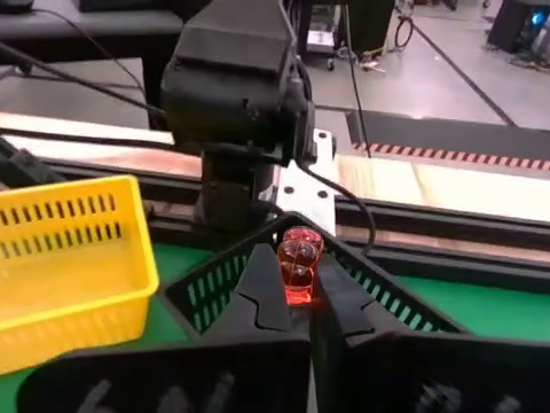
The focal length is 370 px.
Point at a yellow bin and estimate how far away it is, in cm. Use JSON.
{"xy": [23, 271], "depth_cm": 26.7}
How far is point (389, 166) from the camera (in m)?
0.43
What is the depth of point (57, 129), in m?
0.42
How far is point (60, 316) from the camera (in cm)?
18.6
